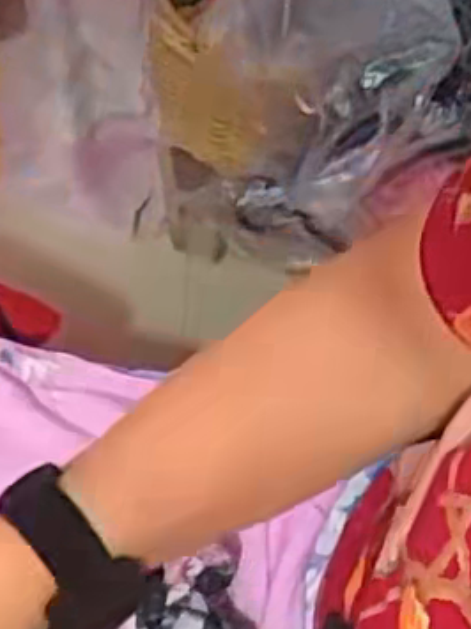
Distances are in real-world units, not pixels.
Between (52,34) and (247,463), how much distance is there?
0.621 meters

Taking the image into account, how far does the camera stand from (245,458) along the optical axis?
394 millimetres

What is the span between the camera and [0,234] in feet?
3.921

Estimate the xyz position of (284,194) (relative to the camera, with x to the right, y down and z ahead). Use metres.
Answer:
(0.040, -0.097, 0.826)

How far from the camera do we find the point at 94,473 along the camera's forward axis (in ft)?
1.257

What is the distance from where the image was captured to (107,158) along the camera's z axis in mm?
1086

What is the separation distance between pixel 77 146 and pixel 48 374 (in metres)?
0.495

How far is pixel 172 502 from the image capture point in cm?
39.1

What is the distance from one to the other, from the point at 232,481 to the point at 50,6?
1.967ft

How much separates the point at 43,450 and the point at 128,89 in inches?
19.59

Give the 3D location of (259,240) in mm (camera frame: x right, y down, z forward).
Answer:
(21, -62, 861)

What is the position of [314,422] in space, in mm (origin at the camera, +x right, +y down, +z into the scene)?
(31, 42, 398)

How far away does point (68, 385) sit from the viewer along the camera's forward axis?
620 millimetres

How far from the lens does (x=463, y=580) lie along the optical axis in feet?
1.106

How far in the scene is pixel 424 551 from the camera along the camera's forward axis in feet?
1.174

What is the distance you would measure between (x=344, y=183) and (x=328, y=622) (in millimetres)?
429

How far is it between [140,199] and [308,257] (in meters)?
0.333

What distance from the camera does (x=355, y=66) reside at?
77.0cm
